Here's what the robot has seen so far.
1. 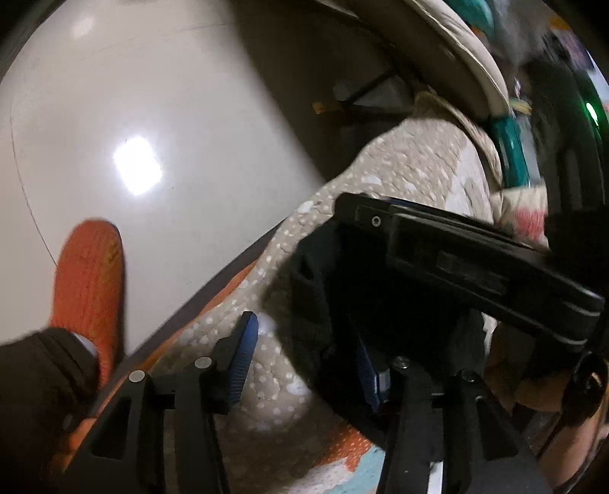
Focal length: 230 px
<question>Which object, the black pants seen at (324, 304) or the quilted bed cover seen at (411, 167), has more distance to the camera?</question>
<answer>quilted bed cover</answer>
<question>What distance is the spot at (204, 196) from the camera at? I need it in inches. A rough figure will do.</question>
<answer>16</answer>
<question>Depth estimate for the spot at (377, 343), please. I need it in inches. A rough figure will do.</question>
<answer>4</answer>
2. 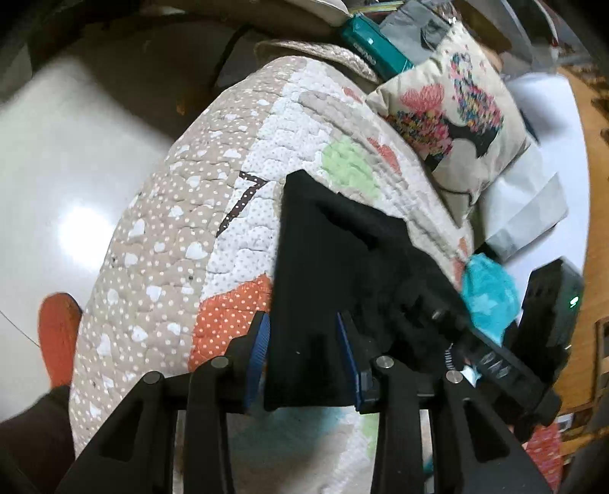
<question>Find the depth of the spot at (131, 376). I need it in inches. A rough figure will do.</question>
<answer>4</answer>
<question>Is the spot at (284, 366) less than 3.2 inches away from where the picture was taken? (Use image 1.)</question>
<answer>no</answer>
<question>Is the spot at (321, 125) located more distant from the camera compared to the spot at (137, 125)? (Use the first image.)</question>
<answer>yes</answer>
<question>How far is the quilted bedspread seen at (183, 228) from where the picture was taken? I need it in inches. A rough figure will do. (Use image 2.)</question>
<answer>6</answer>
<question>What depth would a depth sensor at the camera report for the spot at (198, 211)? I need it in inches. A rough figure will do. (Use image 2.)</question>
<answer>6</answer>
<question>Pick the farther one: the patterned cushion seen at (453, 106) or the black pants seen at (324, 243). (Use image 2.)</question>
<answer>patterned cushion</answer>
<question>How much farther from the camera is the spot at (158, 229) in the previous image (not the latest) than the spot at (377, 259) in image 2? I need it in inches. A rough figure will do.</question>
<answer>6</answer>
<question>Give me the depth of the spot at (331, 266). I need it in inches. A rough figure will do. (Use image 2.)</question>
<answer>7</answer>
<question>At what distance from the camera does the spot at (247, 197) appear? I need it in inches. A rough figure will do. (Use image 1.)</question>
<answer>18</answer>
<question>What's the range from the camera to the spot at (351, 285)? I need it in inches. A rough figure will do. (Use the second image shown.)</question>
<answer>7</answer>
